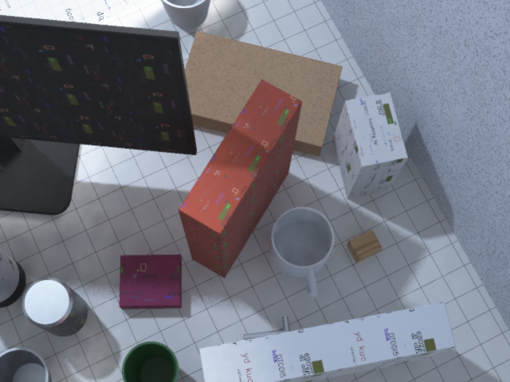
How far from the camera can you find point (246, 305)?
4.041 feet

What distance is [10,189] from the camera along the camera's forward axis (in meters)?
1.26

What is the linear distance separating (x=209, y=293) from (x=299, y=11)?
0.48m

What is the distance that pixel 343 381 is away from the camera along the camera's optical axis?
1.21 m

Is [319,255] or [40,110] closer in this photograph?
[40,110]

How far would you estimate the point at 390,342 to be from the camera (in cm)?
101.7

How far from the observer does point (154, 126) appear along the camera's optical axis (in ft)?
3.53

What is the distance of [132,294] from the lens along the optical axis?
1.20 metres

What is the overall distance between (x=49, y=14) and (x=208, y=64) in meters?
1.21

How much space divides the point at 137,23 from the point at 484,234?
0.63 m

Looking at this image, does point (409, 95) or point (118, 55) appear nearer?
point (118, 55)

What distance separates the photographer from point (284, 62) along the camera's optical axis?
1.28m

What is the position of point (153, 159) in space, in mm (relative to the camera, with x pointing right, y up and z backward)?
(-155, 48, -1289)

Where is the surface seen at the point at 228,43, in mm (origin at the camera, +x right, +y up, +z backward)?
(-41, 225, -1292)

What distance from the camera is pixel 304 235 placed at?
1.26 meters

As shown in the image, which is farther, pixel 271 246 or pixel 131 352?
pixel 271 246

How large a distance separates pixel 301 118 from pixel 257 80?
0.09 m
